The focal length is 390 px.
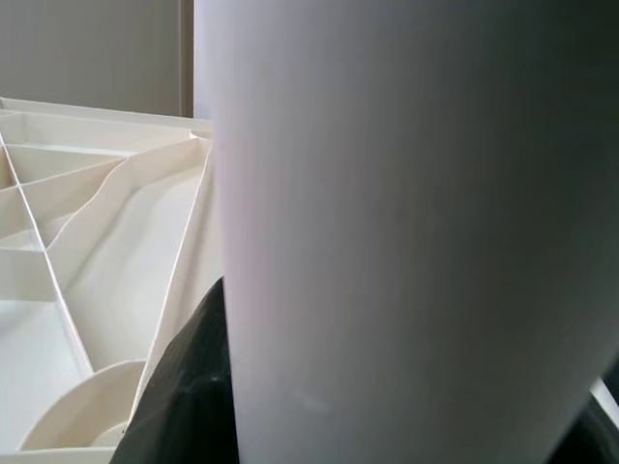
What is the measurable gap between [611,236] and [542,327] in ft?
0.051

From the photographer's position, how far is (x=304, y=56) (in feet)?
0.158

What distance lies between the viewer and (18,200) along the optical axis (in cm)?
27.5

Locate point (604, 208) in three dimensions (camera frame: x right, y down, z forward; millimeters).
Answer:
(38, -2, 50)

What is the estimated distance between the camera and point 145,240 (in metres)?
0.273

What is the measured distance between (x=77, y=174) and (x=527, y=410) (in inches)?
13.66

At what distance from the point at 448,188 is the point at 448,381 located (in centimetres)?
3.0

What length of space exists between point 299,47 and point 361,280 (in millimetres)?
31

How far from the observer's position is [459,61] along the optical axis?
0.148 ft

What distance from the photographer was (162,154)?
1.284 ft

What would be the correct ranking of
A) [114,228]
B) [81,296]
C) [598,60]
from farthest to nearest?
[114,228], [81,296], [598,60]

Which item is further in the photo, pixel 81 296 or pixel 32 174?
pixel 32 174

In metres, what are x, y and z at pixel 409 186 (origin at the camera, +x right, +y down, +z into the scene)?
(0.013, -0.005, 0.049)

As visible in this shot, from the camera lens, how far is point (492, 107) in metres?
0.046

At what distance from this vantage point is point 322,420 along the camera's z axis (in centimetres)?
6.4

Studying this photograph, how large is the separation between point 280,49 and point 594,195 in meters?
0.043

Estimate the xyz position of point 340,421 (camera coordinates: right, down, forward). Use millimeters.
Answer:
(5, 32, 63)

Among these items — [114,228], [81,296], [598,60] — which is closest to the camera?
[598,60]

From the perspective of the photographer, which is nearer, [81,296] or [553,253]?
[553,253]

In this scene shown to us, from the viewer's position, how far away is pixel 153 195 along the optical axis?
13.19 inches

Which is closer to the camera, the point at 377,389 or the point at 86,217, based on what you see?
the point at 377,389

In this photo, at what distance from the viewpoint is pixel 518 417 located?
63 mm

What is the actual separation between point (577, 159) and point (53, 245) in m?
0.245
